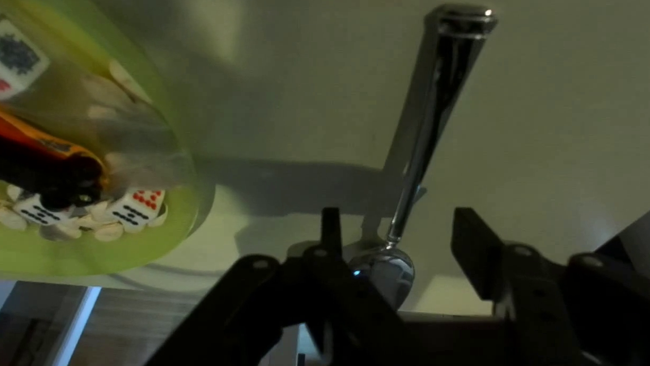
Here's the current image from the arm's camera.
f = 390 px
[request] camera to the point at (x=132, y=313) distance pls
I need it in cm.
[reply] 231.4 centimetres
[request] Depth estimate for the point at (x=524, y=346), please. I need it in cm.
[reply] 7.7 centimetres
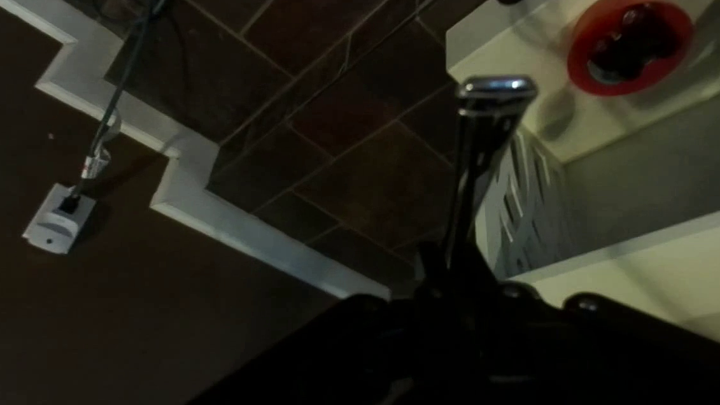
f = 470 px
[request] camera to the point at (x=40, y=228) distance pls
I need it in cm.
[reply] 80.1 centimetres
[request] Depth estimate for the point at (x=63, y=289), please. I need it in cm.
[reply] 80.2 centimetres
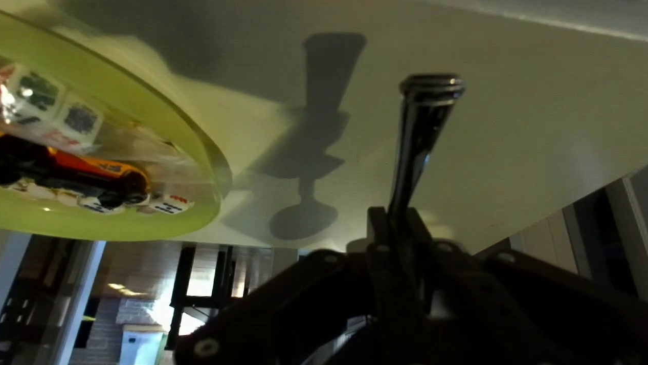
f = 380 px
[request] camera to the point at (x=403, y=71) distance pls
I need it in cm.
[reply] 14.0 centimetres
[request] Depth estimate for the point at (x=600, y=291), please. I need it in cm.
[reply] 10.3 centimetres
